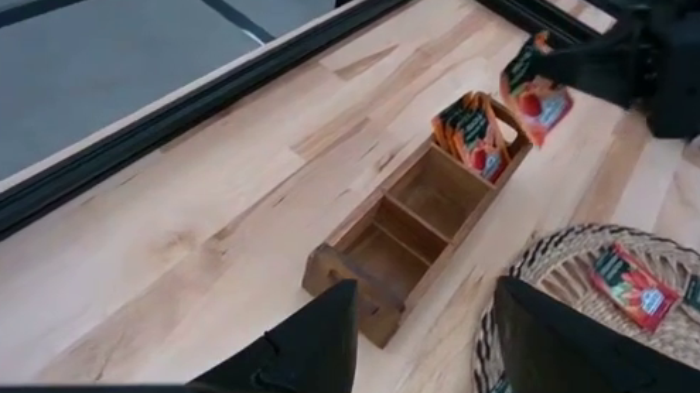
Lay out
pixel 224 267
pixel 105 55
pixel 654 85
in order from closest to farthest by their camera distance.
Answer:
pixel 654 85 < pixel 224 267 < pixel 105 55

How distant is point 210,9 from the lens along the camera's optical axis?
196.5 centimetres

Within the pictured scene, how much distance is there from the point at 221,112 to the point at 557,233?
334 mm

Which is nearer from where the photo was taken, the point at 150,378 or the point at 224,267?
the point at 150,378

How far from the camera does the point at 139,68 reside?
5.498 ft

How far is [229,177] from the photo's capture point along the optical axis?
15.80 inches

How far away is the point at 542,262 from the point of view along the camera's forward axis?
39.4cm

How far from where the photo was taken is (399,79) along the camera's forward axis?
1.733 feet

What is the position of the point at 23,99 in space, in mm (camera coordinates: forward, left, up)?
(1494, 992, 293)

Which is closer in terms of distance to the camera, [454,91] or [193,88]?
[193,88]

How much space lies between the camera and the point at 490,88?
0.554 metres

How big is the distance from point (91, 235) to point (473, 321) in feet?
0.971

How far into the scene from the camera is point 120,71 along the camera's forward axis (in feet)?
5.404

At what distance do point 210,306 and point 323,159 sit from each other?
0.558ft

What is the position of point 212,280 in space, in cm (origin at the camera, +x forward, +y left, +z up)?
(34.3, 10.0, -6.2)

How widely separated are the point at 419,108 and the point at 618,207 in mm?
242

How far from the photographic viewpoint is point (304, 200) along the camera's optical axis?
1.319ft

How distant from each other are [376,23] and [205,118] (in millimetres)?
269

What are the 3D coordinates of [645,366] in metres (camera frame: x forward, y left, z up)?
(0.059, -0.041, -0.024)

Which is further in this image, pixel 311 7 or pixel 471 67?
pixel 311 7

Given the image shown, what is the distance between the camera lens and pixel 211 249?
0.358 m

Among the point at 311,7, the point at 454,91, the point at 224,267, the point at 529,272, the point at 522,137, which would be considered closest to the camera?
the point at 224,267

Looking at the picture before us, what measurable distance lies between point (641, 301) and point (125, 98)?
1606 millimetres
